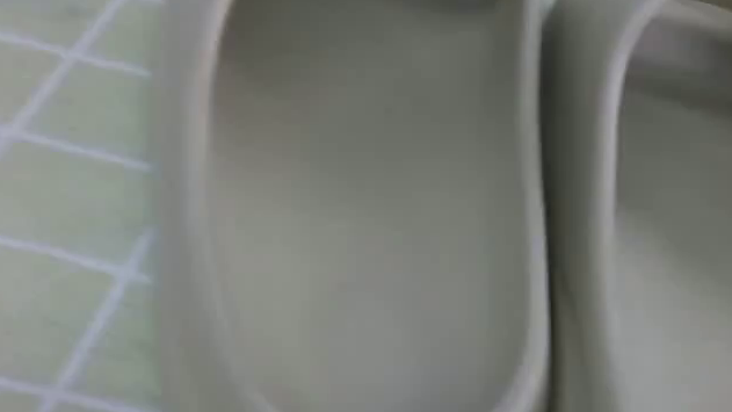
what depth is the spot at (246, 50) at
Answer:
29.9 cm.
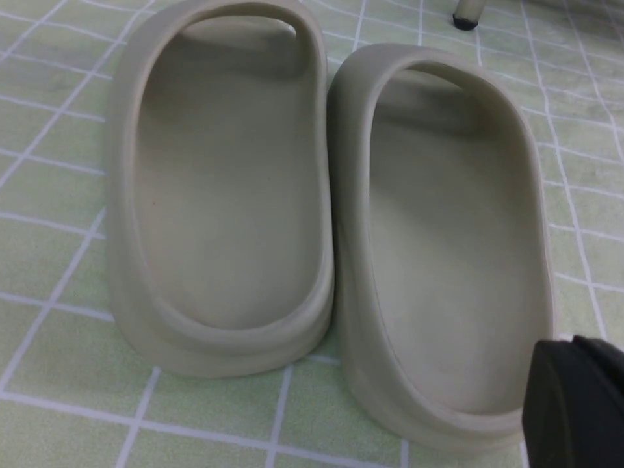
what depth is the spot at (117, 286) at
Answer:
22.8 cm.
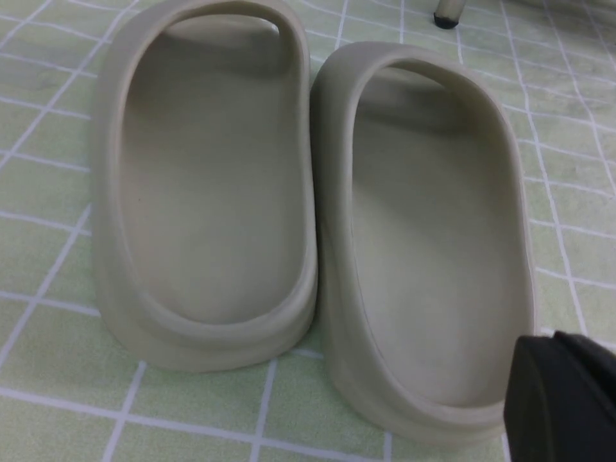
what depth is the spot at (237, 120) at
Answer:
30.4 cm.
